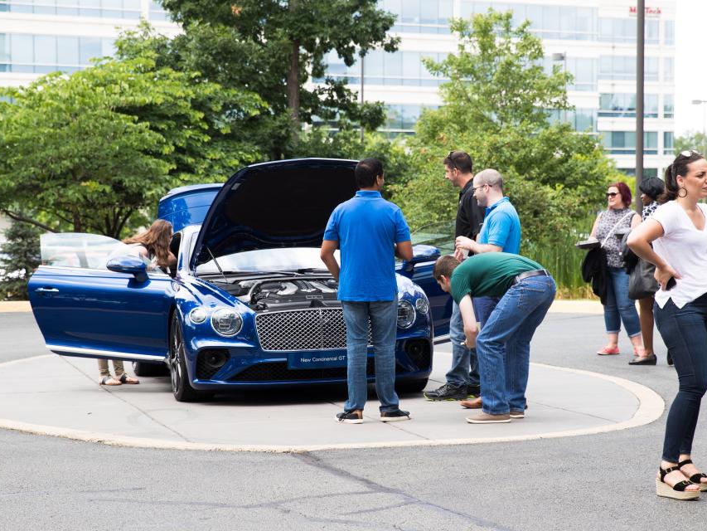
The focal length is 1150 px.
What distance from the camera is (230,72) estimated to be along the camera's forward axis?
110 ft

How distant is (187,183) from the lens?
29239 mm

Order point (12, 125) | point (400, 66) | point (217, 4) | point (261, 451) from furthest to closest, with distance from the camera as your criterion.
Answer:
point (400, 66) > point (217, 4) > point (12, 125) > point (261, 451)

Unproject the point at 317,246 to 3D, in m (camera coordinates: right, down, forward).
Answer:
(-0.33, -0.18, 10.36)

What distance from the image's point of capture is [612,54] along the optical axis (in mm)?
79046

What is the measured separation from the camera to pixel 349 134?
35969mm

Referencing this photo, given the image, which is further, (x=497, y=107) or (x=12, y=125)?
(x=497, y=107)

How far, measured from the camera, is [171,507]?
5.42 m

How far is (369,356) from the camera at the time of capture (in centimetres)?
883

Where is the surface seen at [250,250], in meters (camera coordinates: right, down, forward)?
(-0.90, -0.13, 10.05)

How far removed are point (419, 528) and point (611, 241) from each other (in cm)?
755

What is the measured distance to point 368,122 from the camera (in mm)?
36658

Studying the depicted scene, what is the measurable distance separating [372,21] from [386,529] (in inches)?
1168

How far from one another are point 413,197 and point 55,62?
33747mm

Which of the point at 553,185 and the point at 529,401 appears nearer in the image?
the point at 529,401

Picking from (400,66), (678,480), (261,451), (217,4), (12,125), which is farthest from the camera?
(400,66)

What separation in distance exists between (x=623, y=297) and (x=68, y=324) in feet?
18.8

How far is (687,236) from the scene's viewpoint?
560 cm

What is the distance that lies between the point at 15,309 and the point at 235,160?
10.0 meters

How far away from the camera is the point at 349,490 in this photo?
226 inches

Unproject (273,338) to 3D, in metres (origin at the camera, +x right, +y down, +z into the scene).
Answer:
(-0.60, 0.55, 8.62)

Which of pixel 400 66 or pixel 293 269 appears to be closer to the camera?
pixel 293 269

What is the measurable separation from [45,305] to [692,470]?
592 cm
